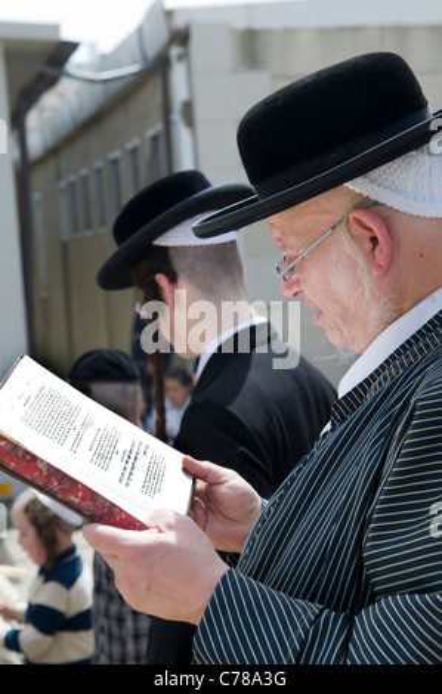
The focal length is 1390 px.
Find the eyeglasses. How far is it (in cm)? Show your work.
Pixel: (302, 256)
Edge pixels: (277, 273), (345, 217)
Apparent size = √((345 - 277)² + (273 - 217)²) = 88 px
True size ≈ 12.3 cm
Depth = focal length · true size / apparent size = 1390 · 12.3 / 88 = 194.3 cm
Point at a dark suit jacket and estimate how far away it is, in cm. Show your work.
Pixel: (249, 430)
Edge pixels: (163, 663), (281, 341)
Apparent size = √((281 - 163)² + (663 - 341)²) = 343 px
True size ≈ 60.7 cm
Depth = focal length · true size / apparent size = 1390 · 60.7 / 343 = 246.0 cm
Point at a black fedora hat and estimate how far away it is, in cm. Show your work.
Pixel: (161, 217)
Edge pixels: (96, 278), (246, 183)
Apparent size = √((246 - 96)² + (278 - 183)²) = 178 px
True size ≈ 35.2 cm
Depth = focal length · true size / apparent size = 1390 · 35.2 / 178 = 274.9 cm
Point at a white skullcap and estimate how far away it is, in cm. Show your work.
Pixel: (189, 235)
Edge pixels: (153, 241), (237, 234)
Apparent size = √((237 - 153)² + (241 - 234)²) = 84 px
True size ≈ 16.4 cm
Depth = focal length · true size / apparent size = 1390 · 16.4 / 84 = 271.4 cm
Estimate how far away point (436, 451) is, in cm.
164.2
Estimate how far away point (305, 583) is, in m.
1.717
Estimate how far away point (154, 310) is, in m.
2.711
